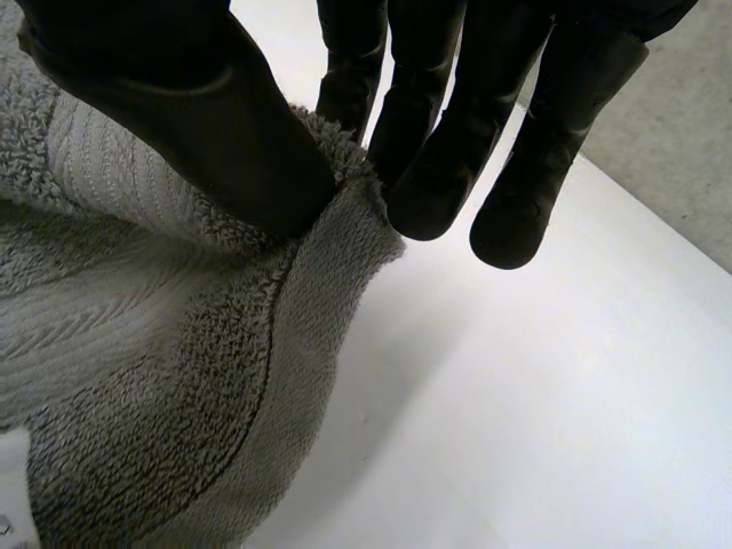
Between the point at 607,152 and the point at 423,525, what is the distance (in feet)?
1.871

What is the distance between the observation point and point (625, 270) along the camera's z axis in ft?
1.293

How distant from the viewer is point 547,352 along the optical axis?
261 mm

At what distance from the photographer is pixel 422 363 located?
8.43 inches

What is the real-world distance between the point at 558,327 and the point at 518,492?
12.3 centimetres

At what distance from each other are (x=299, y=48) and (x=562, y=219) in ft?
0.935

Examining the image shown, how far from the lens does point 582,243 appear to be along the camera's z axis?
1.284 ft

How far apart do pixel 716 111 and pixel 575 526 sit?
0.527m

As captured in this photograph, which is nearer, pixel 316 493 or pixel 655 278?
pixel 316 493

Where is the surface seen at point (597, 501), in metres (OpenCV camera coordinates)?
(0.110, 0.108, 0.208)

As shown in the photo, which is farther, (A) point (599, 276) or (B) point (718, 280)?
(B) point (718, 280)

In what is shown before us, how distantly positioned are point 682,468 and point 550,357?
0.093 m

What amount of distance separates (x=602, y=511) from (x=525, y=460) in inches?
1.74

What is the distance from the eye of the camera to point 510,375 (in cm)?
23.5

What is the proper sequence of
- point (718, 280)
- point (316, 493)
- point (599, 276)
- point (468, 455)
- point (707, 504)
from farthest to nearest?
point (718, 280)
point (599, 276)
point (707, 504)
point (468, 455)
point (316, 493)

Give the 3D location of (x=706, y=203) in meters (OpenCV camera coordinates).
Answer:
(0.417, -0.082, 0.540)

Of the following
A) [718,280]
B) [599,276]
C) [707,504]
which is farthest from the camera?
[718,280]

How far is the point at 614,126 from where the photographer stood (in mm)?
568

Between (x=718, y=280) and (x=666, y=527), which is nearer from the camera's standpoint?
(x=666, y=527)

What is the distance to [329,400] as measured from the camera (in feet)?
0.594

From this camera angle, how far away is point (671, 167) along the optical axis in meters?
0.548

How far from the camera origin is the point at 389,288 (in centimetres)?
23.9

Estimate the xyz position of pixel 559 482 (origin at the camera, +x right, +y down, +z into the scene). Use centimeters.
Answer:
(9.1, 9.7, 20.5)
